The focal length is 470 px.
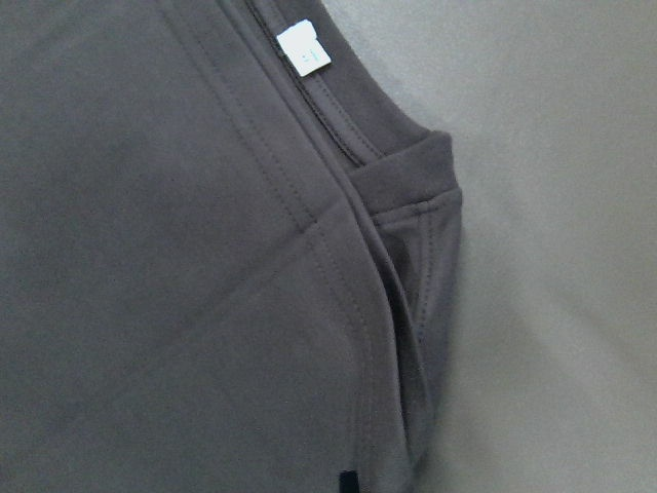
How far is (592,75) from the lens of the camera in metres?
0.166

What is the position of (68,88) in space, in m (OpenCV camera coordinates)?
(-0.099, -0.059, 0.179)

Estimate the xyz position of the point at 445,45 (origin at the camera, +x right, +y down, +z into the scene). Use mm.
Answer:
(42, -72, 171)

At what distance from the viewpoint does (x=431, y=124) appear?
170mm

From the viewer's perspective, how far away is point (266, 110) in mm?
171

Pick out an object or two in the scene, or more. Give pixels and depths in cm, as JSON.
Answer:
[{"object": "white neck label", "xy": [304, 47], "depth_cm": 17.2}]

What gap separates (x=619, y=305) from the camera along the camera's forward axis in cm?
16.1

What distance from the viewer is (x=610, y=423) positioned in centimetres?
15.8

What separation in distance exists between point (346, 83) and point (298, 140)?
27 millimetres

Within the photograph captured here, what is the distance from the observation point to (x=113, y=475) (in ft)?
0.556

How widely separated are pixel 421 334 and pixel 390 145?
0.066m

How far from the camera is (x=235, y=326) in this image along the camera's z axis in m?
0.168

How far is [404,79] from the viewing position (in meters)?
0.172

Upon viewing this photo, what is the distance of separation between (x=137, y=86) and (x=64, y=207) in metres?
0.053

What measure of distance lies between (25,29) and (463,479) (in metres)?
0.232
